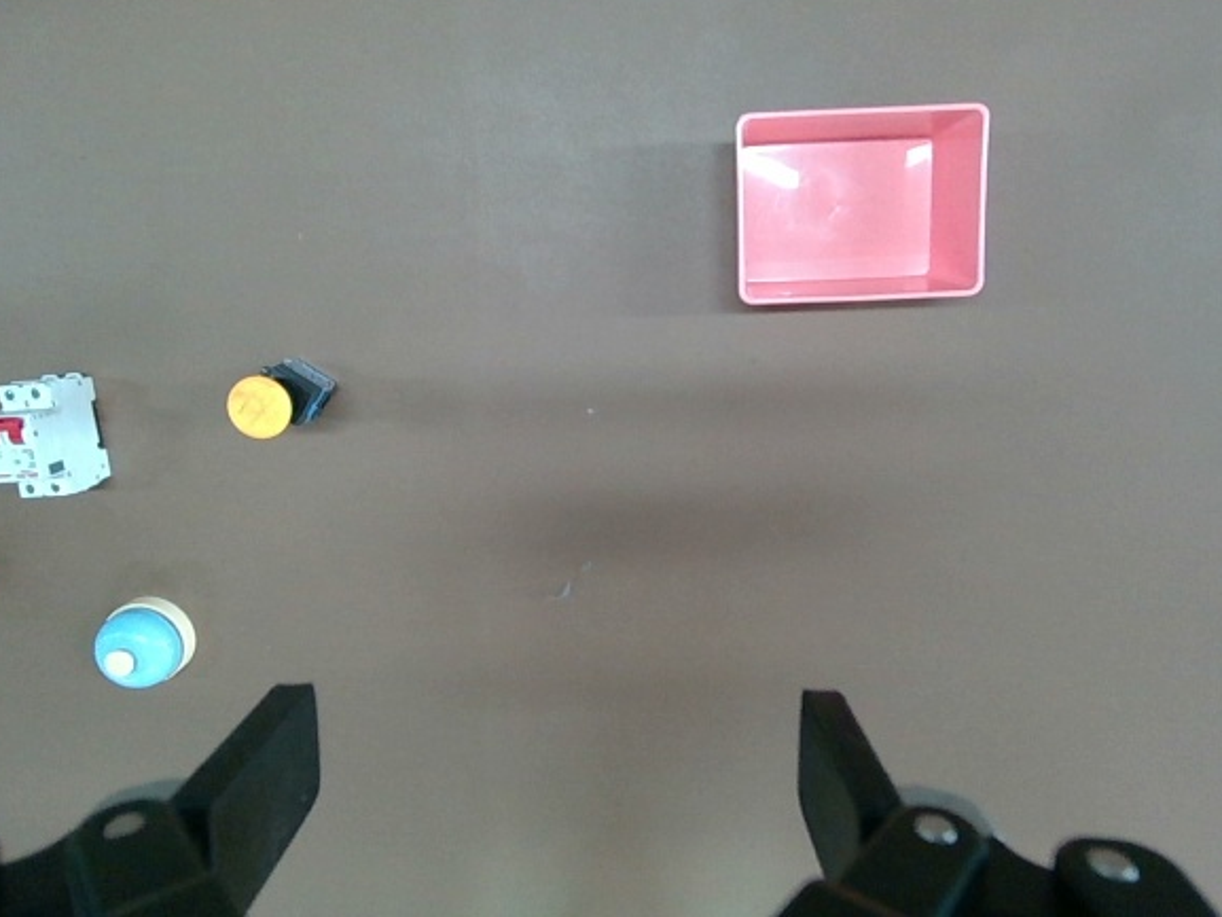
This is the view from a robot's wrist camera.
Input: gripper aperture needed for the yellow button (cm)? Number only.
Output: 3.8
